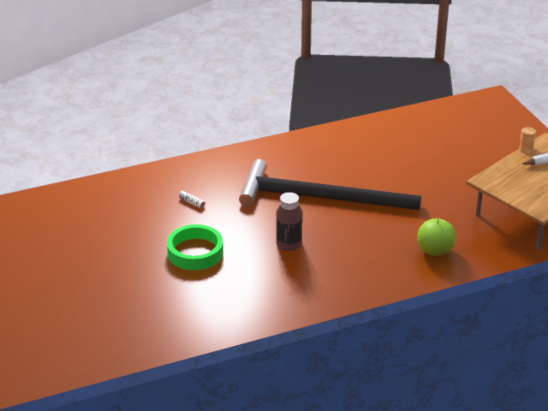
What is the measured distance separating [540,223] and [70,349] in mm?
779

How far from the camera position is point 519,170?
2156mm

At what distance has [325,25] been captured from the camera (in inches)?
185.82

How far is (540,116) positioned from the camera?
13.788 ft

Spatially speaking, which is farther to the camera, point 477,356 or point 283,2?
point 283,2

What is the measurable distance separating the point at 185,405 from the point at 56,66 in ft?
10.323

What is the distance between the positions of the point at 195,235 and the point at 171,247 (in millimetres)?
68

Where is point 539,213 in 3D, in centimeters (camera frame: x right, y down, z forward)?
(43.5, 1.3, 205.6)

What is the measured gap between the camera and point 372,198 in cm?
218.8

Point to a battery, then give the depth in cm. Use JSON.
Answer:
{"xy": [192, 199], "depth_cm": 219.6}

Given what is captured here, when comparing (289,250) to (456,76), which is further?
(456,76)

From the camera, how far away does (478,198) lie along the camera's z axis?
2.155 metres

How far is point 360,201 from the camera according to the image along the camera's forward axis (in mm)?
2197

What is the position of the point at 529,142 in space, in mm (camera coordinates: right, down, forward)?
(445, -110, 2185)

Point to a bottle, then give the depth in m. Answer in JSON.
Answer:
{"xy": [289, 223], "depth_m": 2.064}

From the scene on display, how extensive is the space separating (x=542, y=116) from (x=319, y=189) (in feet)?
7.141

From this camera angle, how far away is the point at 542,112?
422.0cm

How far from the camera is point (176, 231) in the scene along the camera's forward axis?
210.2 cm

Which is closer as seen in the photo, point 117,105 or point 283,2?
point 117,105
